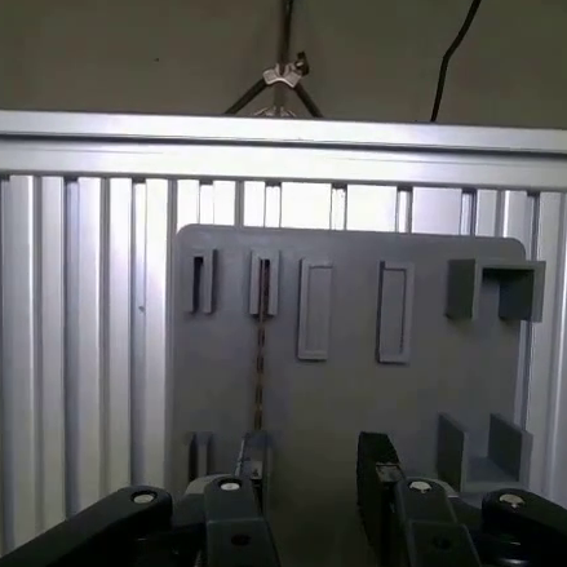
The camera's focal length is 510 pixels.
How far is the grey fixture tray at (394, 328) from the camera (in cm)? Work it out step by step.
Physical span ≈ 20.6 cm
Edges: (171, 398), (513, 412)
Apparent span = sqrt((513 - 171)^2 + (412 - 398)^2) = 342 px
Distance from the camera = focal length * physical span / apparent span = 510 * 20.6 / 342 = 30.7 cm
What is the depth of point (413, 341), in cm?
30.3
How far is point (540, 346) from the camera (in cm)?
31.4
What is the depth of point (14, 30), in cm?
103.5
